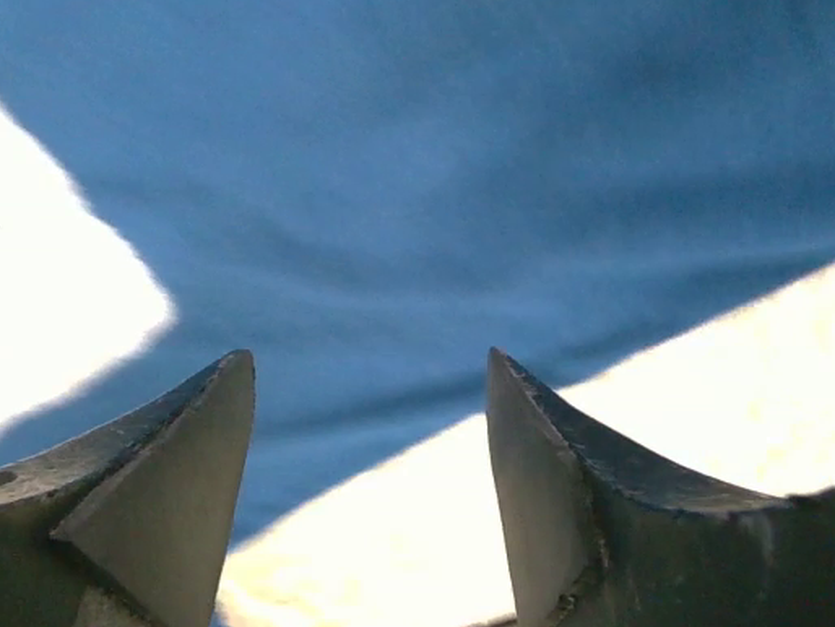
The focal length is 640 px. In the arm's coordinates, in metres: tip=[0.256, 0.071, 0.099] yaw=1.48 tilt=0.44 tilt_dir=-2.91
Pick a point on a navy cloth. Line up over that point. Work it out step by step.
Navy cloth: pixel (397, 140)
Where the gripper would land: (414, 231)
Error right in the image: about -0.006 m
Error up in the image: about 0.033 m
Image right, in the arm's axes = (cos(yaw), sin(yaw)) = (cos(1.48), sin(1.48)) = (0.091, 0.996)
Image up, in the arm's axes = (-sin(yaw), cos(yaw)) = (-0.996, 0.091)
Move = error right * image right + error up * image up = -0.006 * (0.091, 0.996) + 0.033 * (-0.996, 0.091) = (-0.033, -0.003) m
New position = tip + move = (0.256, 0.071) + (-0.033, -0.003) = (0.223, 0.068) m
Length of the move = sqrt((-0.033)^2 + (-0.003)^2) = 0.033 m
Lined up already (within 0.02 m)? 0.033 >= 0.02, so no
